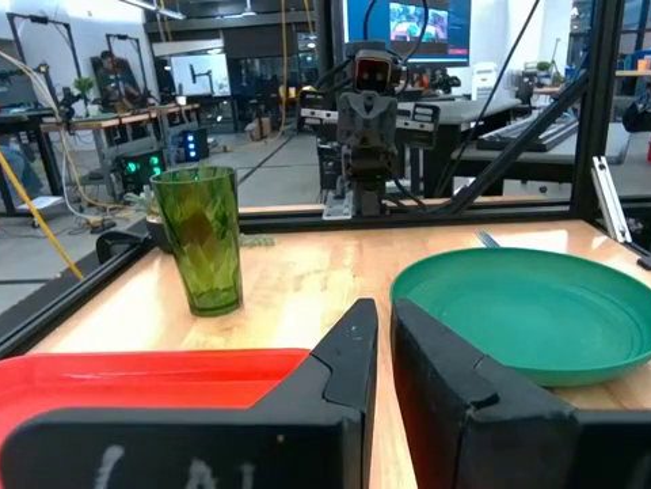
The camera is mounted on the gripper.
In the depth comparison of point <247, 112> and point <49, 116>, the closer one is point <49, 116>.
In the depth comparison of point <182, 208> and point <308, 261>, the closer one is point <182, 208>.
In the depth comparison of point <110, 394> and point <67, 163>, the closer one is point <110, 394>.
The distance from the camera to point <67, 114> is 4.34 metres.
